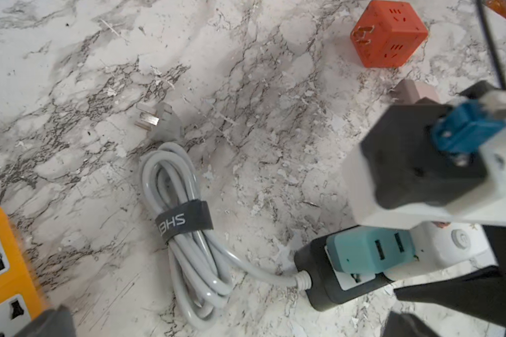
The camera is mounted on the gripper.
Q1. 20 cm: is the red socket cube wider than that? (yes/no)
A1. no

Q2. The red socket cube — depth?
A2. 40.6 cm

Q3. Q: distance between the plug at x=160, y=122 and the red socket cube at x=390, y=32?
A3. 29.2 cm

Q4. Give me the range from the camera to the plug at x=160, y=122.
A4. 32.4 cm

